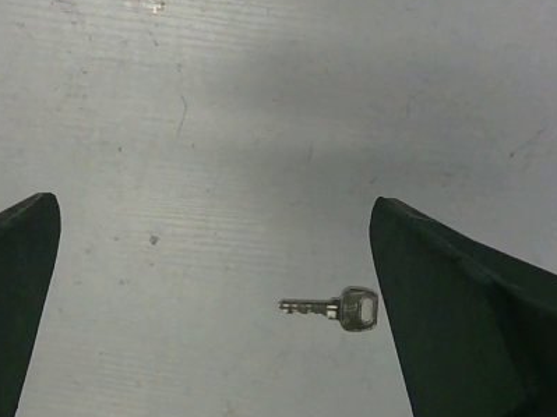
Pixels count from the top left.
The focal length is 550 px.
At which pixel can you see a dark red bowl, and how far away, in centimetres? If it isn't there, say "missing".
missing
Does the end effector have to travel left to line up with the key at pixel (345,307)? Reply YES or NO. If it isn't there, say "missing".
NO
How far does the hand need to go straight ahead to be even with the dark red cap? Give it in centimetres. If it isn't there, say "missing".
missing
